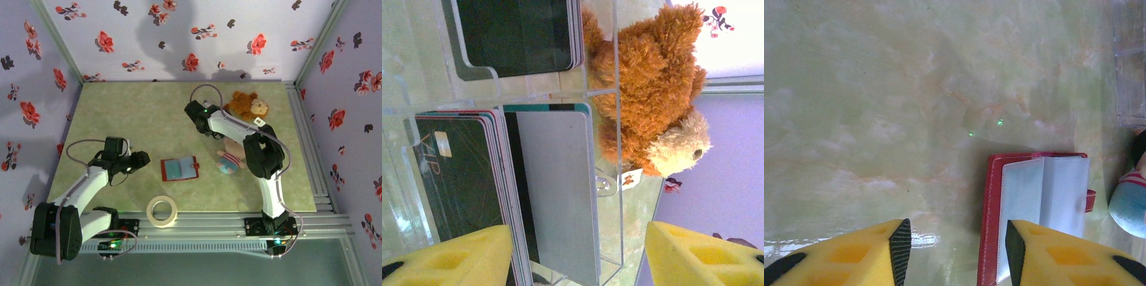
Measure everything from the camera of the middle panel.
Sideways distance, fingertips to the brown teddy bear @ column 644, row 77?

Right 5.3cm

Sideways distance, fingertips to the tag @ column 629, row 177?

Right 6.4cm

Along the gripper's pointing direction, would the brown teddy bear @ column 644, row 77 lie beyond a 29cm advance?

No

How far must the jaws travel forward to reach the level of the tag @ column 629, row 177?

~16.5cm

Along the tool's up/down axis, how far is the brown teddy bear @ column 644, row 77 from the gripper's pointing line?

Up 4.3cm

